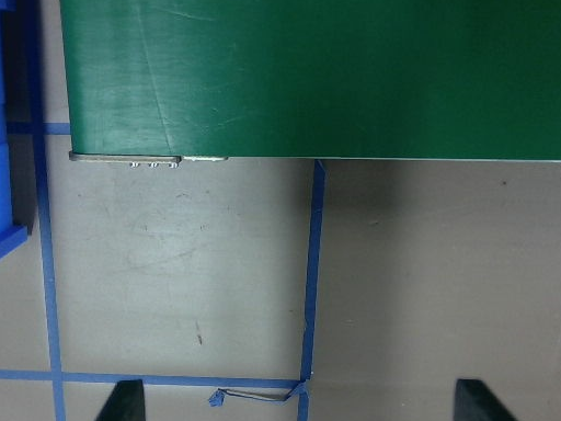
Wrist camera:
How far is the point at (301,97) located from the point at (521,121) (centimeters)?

Around 15.6 centimeters

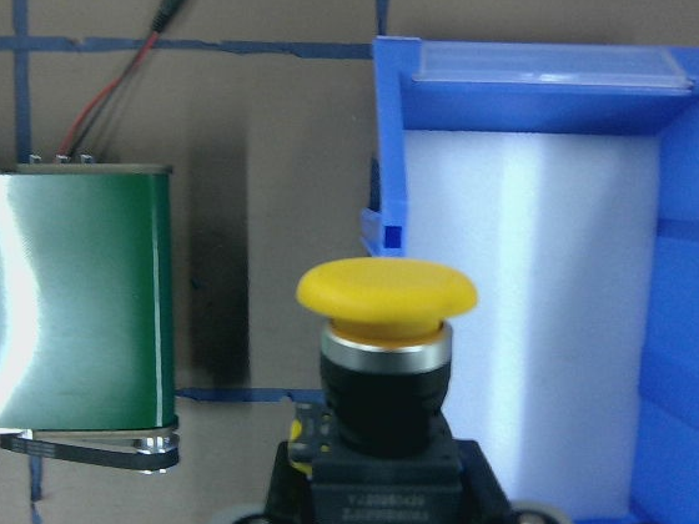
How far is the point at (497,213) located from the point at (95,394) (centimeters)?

Around 27.7 centimeters

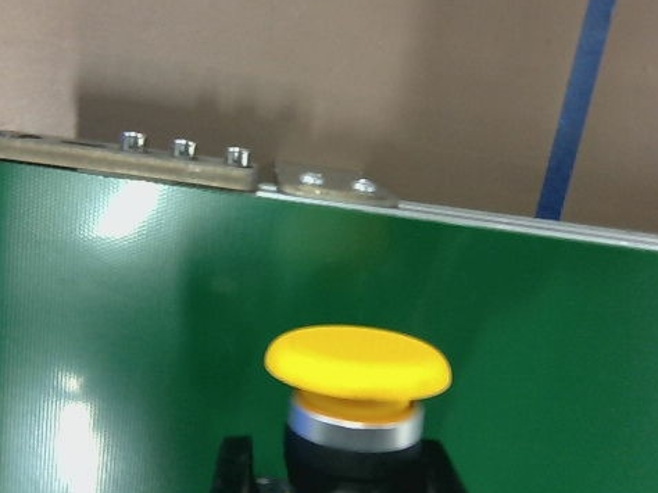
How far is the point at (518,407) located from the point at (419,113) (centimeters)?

Around 11.0 centimeters

